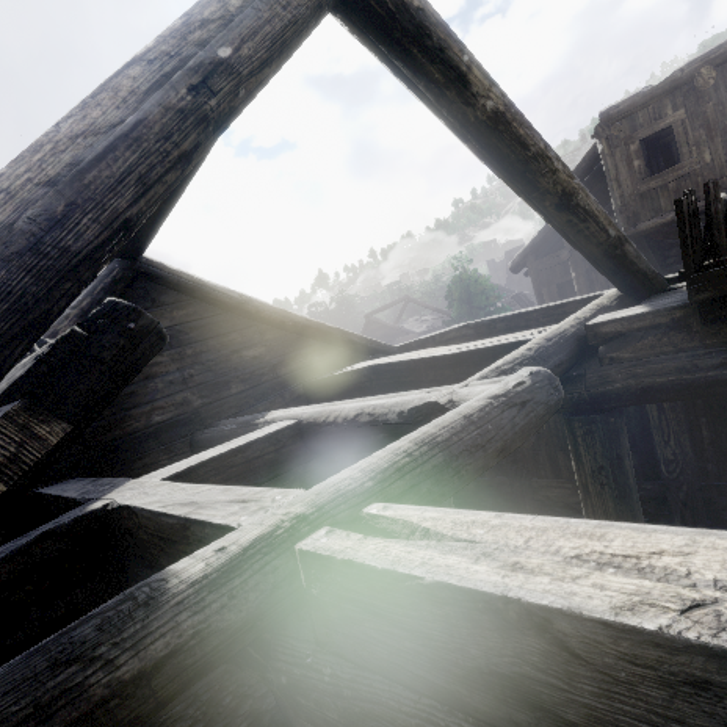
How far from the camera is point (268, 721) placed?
23.1 ft

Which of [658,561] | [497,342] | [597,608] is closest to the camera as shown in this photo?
[597,608]

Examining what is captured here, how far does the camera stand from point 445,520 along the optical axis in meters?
1.66

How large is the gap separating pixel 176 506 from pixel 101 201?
167 centimetres

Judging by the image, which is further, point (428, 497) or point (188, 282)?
point (188, 282)

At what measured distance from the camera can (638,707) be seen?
102cm

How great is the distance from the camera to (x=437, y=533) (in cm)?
161

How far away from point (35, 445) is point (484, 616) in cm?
115

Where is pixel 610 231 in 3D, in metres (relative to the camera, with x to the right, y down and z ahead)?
(2.48, -1.31, 5.38)

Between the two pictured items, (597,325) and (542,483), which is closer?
(597,325)

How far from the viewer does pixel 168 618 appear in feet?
5.12

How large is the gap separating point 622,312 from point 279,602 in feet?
14.1

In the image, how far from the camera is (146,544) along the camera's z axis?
298 cm

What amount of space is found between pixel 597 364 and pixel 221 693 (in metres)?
6.44

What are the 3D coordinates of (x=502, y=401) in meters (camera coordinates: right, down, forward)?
(0.85, 0.25, 3.14)

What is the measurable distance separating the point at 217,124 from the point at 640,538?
222 centimetres

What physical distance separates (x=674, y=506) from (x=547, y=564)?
748cm

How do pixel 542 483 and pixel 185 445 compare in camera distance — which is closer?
pixel 185 445

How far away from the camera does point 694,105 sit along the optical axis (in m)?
12.6

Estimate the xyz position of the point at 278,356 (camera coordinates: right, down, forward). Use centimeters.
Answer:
(-139, -9, 805)

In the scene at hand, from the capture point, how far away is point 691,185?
1290 centimetres

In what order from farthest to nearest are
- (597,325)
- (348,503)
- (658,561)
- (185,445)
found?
(185,445) → (597,325) → (348,503) → (658,561)

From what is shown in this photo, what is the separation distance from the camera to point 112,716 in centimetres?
136
